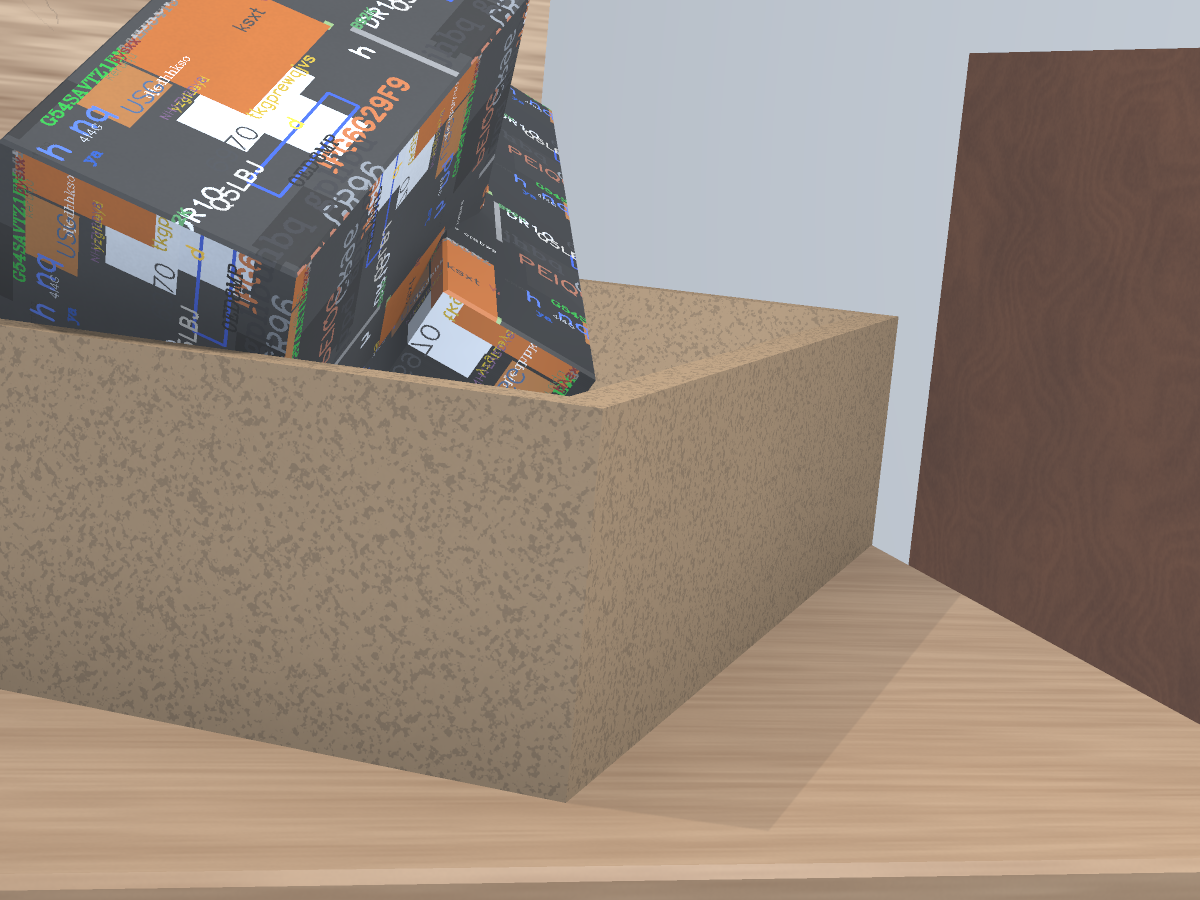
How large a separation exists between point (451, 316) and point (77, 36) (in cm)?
68.9

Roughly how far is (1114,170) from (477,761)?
2.146 feet

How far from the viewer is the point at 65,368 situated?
40.5 cm

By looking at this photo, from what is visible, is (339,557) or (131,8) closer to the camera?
(339,557)

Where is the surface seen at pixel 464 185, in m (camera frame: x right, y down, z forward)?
(-0.033, -0.064, 0.488)

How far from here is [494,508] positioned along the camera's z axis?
14.91 inches

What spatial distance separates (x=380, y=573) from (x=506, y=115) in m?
0.249

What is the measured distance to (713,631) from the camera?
47.3 cm

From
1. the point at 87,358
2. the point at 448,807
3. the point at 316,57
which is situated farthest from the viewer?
the point at 316,57

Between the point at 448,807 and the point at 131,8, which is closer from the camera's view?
the point at 448,807

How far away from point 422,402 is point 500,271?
115 mm

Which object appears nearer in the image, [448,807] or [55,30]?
[448,807]

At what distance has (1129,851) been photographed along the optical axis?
1.259 feet

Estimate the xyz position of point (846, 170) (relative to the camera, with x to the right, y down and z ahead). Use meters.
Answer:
(0.539, -0.611, 4.442)

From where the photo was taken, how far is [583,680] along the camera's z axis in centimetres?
38.1

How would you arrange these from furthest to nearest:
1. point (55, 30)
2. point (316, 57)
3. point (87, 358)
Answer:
point (55, 30)
point (316, 57)
point (87, 358)

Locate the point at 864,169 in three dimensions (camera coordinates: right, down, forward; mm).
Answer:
(574, -609, 4412)

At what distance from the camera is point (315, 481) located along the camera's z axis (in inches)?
15.35

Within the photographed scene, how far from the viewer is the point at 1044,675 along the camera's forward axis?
0.512m

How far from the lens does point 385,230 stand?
1.437 feet

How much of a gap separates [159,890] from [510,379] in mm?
175

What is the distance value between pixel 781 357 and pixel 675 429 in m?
0.090

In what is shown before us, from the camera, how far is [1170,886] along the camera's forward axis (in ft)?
1.249
